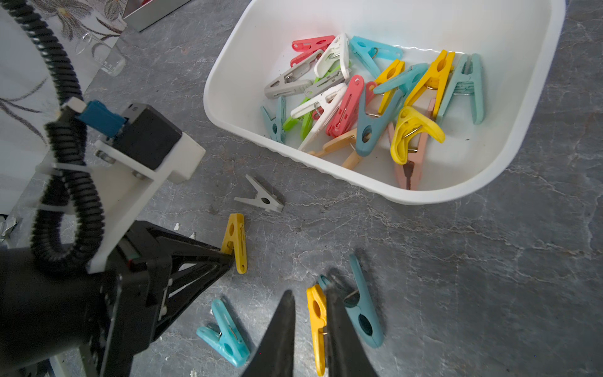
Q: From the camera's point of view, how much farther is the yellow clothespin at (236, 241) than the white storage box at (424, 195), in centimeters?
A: 9.9
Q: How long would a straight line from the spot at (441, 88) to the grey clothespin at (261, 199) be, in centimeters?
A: 18.4
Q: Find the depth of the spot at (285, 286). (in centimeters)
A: 19.2
